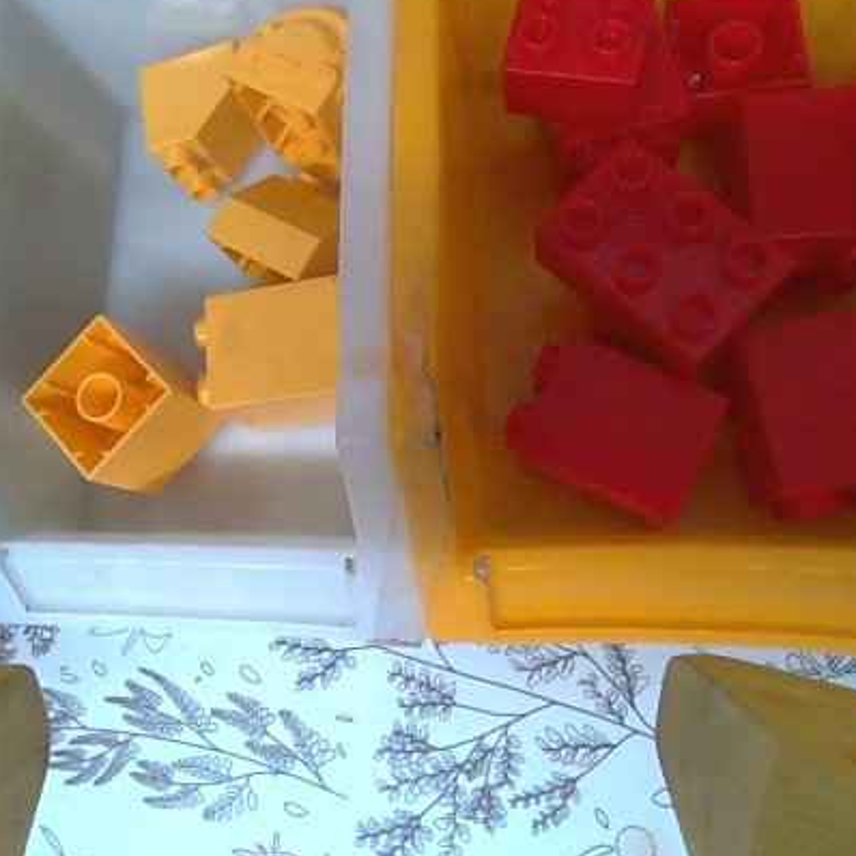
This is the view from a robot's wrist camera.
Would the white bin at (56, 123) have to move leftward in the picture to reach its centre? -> No.
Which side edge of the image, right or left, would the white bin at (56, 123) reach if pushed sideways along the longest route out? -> Right.
